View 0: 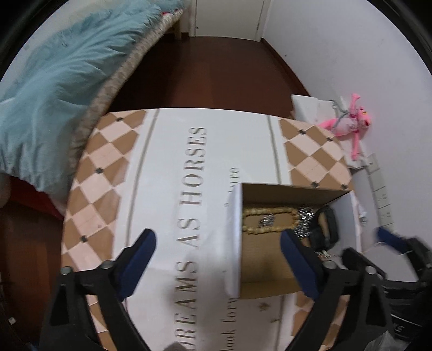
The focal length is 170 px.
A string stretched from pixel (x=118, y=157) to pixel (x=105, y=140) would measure 6 centimetres.
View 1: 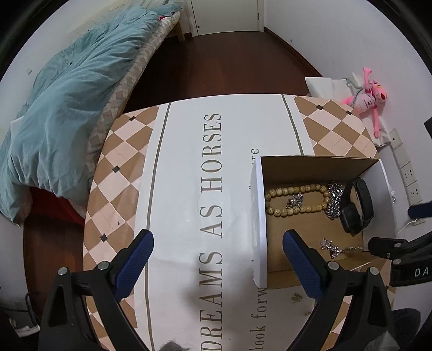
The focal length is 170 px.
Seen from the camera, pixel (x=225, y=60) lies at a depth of 112 centimetres.
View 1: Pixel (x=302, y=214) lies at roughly 19 centimetres from the camera.
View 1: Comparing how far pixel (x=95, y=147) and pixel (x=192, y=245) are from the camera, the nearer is pixel (x=192, y=245).
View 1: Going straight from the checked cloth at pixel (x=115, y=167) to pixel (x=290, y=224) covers 29 centimetres.
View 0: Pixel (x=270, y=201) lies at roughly 23 centimetres from the camera.
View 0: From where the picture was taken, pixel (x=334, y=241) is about 18 centimetres away.
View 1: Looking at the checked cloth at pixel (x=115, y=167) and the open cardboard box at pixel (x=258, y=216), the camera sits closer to the open cardboard box.
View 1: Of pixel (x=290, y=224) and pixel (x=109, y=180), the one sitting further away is pixel (x=109, y=180).
